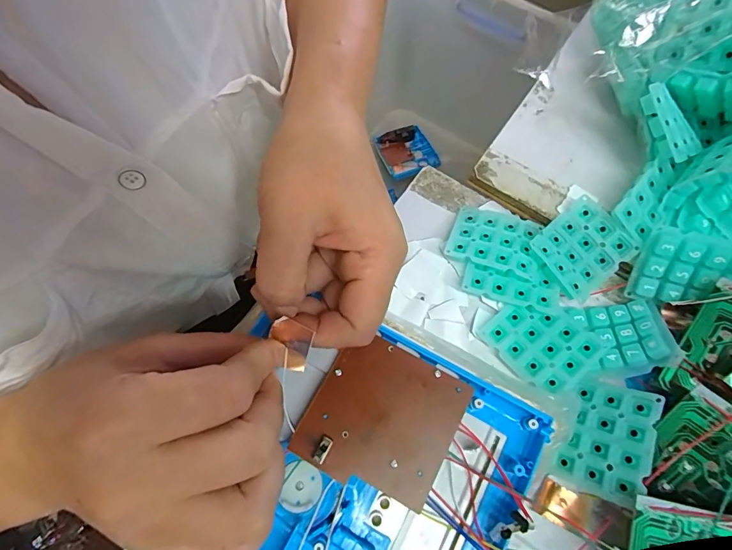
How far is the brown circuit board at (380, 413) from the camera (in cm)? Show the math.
Opposite edges: (317, 388), (447, 453)
Physical size ≈ 7.6 cm
Size in the image = √((447 - 317)² + (453 - 388)²) = 145 px
Focal length ≈ 410 px
Distance from the camera = focal length · physical size / size in the image = 410 · 7.6 / 145 = 21.5 cm
